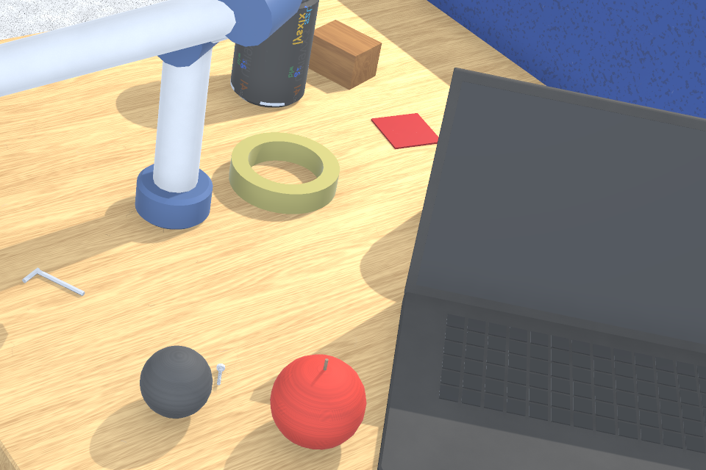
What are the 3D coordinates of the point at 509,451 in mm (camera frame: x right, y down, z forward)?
(125, 173, 1038)

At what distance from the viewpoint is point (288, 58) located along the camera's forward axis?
1.380 meters

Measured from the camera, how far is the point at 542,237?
1151 millimetres

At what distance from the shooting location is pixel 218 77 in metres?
1.453

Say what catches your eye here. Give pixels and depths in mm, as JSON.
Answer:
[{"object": "ball", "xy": [176, 382], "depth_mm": 988}, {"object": "tile", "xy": [406, 131], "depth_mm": 1423}]

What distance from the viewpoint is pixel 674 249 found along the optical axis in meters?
1.146

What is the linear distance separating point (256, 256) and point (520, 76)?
0.513 meters

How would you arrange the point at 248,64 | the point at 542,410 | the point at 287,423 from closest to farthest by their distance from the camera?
the point at 287,423
the point at 542,410
the point at 248,64

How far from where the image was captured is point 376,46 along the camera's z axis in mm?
1482

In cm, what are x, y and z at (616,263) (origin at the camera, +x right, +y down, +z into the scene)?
(23.5, 2.5, 115.5)

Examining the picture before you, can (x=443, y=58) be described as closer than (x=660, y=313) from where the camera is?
No

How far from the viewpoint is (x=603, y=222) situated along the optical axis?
1.142m

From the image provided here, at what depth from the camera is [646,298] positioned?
116.4cm

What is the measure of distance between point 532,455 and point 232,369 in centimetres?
25.6

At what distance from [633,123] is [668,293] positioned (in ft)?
0.531

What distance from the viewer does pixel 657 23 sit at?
4.602ft

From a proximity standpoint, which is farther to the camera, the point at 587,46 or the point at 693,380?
the point at 587,46

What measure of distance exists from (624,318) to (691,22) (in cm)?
37.4
